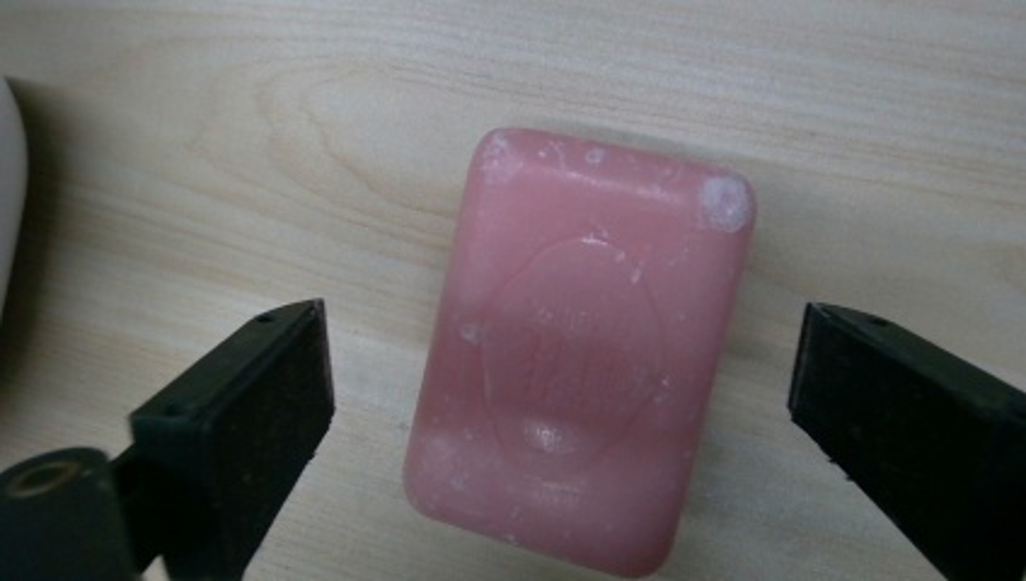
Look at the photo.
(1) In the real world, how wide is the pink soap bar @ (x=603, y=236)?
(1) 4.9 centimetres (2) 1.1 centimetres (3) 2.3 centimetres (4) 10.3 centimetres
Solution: 1
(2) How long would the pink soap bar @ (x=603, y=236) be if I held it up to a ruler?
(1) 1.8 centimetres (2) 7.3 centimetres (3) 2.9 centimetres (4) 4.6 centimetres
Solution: 2
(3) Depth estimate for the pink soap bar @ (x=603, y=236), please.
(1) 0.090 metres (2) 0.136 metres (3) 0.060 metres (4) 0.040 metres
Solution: 1
